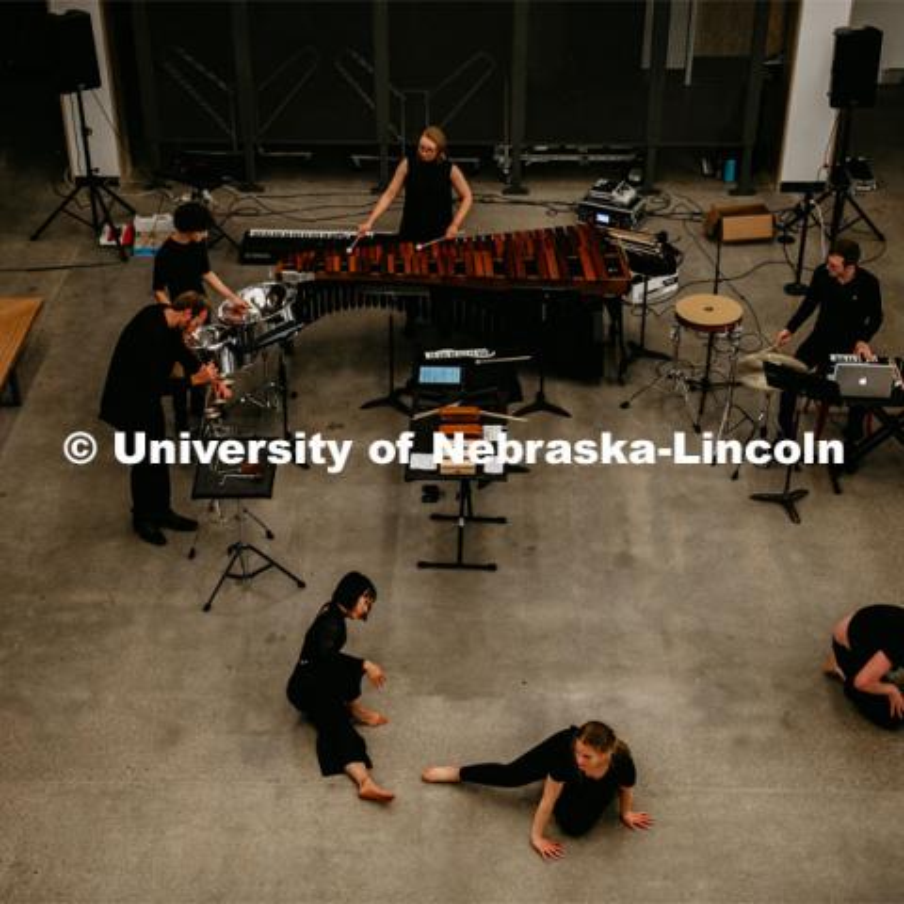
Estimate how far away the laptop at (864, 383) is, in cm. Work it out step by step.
Endpoints: (832, 379), (895, 381)
Real size: about 36.9 cm
Apparent size = sqrt((895 - 832)^2 + (381 - 379)^2) = 63 px
Focal length: about 1440 px
Distance from the camera = focal length * real size / apparent size = 1440 * 36.9 / 63 = 843.4 cm
